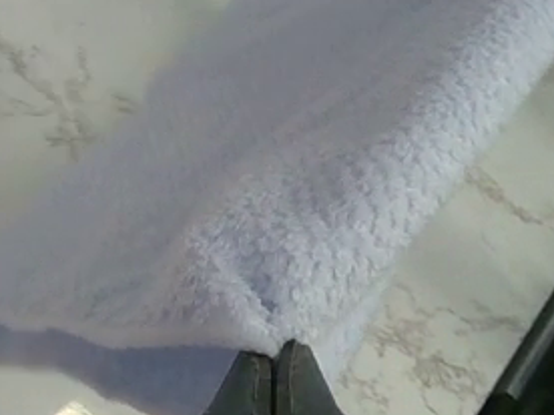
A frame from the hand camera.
- Can you estimate how far the spot at pixel <528, 51> is from the spot at pixel <15, 403> in metres? Just the number.
= 0.322
- What distance separates the spot at pixel <460, 159> from the camera in metres? Just the number.
= 0.173
- Find the distance between the spot at pixel <278, 189> and the camera. Measure in metres. Just the number.
= 0.160
- Find the depth of the spot at pixel <350, 199>. Measure in metres. Just the number.
= 0.157
